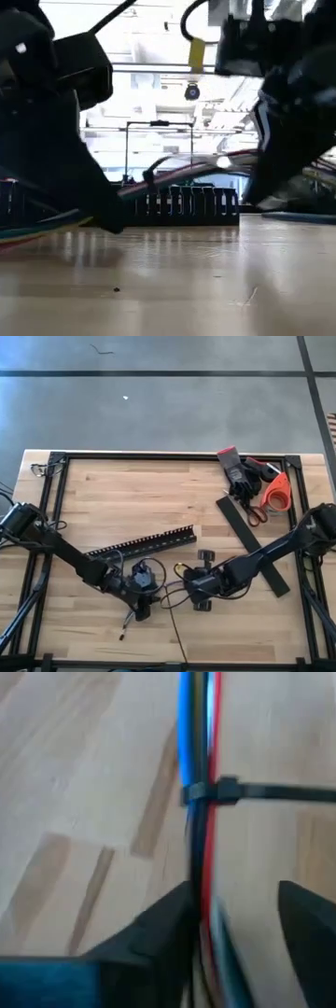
Question: Guess how far the point at (182, 985) is from the lens.
A: 4.8 centimeters
B: 8.1 centimeters
C: 13.5 centimeters
D: 2.9 centimeters
Answer: B

Question: Now find how far the point at (70, 901) is from the point at (70, 806).
A: 13.4 centimeters
B: 7.4 centimeters
C: 4.0 centimeters
Answer: C

Question: Given the point at (330, 700) and the point at (39, 705), return the one farther from the camera.
A: the point at (330, 700)
B: the point at (39, 705)
Answer: A

Question: How far into the scene is the point at (70, 901), counting from the camera?
A: 6.5 centimeters
B: 3.6 centimeters
C: 11.6 centimeters
Answer: C

